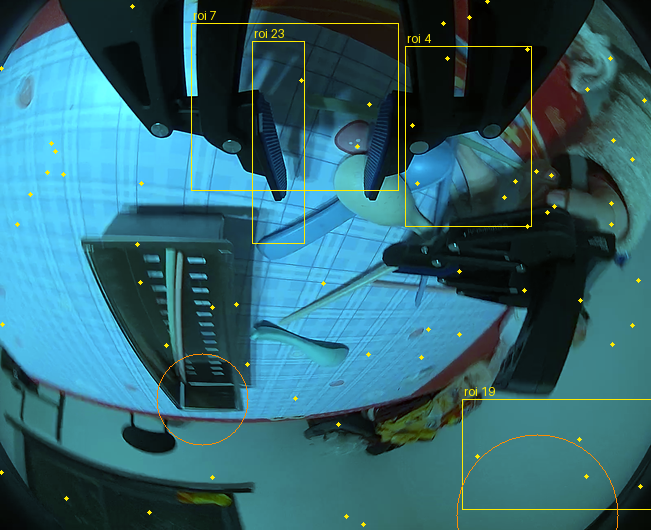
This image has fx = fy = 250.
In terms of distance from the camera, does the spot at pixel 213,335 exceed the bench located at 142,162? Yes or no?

yes

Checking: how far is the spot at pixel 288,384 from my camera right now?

about 13.7 inches

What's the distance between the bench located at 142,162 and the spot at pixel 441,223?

about 9.0 inches

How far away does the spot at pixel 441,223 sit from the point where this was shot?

about 7.8 inches

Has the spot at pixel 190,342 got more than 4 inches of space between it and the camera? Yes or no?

yes

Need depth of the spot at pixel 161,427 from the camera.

about 30.5 inches

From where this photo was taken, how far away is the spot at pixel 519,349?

about 3.9 inches

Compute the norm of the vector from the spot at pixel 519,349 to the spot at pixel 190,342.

about 11.2 inches

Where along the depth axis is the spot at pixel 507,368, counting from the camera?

about 4.5 inches

